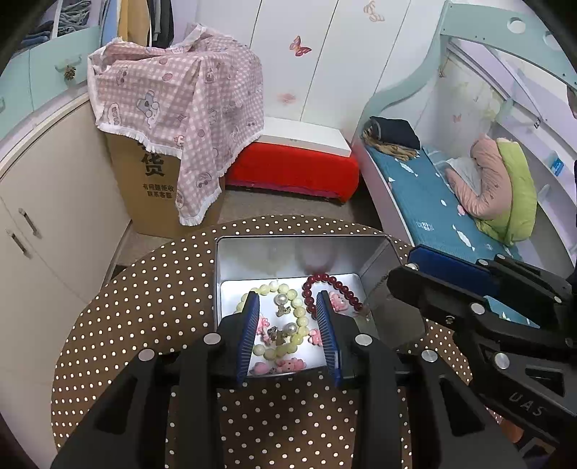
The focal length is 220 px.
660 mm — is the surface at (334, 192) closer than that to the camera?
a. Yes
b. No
b
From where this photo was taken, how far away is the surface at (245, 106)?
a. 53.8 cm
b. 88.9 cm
b
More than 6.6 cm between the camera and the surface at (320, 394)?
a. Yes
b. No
a
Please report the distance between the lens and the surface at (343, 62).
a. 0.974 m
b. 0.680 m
a
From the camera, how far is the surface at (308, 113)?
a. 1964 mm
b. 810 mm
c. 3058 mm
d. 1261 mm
d
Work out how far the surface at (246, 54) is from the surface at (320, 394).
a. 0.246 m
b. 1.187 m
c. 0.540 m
b
